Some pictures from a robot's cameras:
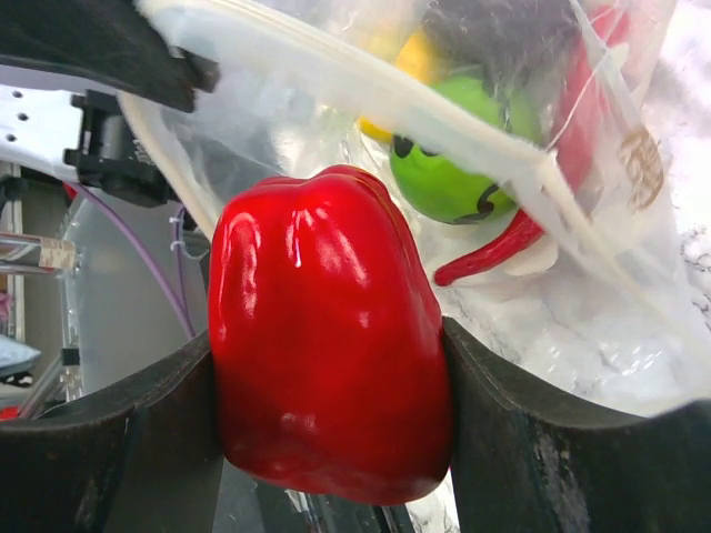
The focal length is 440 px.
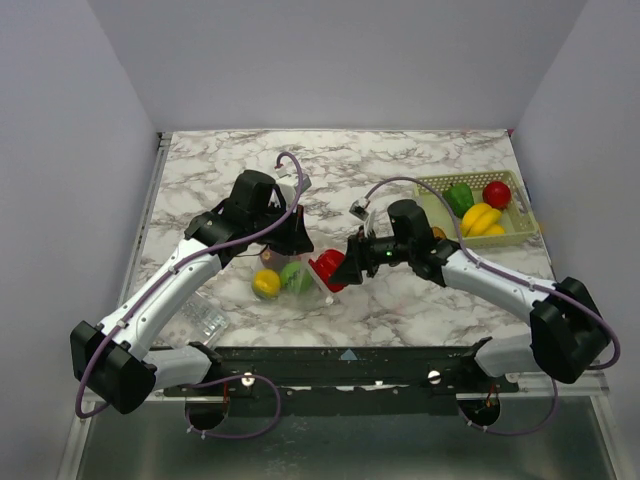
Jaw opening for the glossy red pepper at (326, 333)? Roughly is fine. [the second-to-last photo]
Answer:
Close to 6cm.
